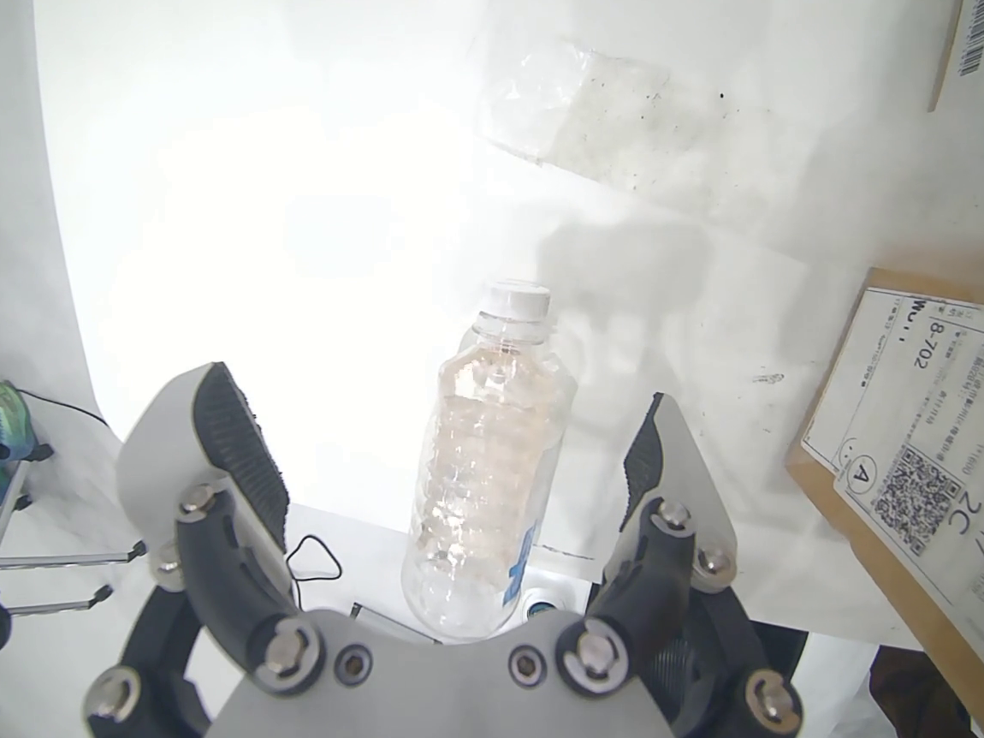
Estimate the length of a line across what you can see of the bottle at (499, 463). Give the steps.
Actual span: about 6.4 cm
Opposite edges: (422, 445), (553, 477)
Span in pixels = sqrt((553 - 422)^2 + (477 - 445)^2) = 135 px
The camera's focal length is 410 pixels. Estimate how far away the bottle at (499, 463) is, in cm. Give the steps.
Distance from the camera = focal length * actual span / span in pixels = 410 * 6.4 / 135 = 19.4 cm
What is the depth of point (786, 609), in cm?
22.8
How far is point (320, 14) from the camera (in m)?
0.180
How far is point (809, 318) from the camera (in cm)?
17.6
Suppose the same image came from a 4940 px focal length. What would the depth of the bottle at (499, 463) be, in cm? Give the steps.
Distance from the camera = focal length * actual span / span in pixels = 4940 * 6.4 / 135 = 234.2 cm
